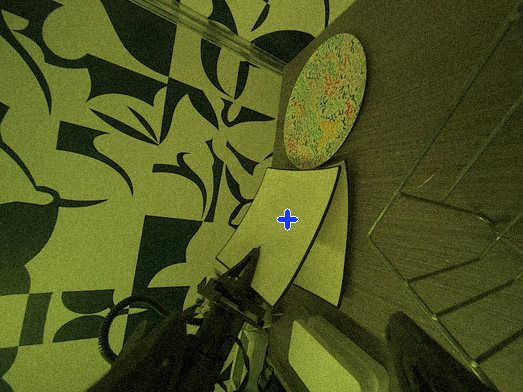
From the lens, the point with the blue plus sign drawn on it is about 39.4 cm away.
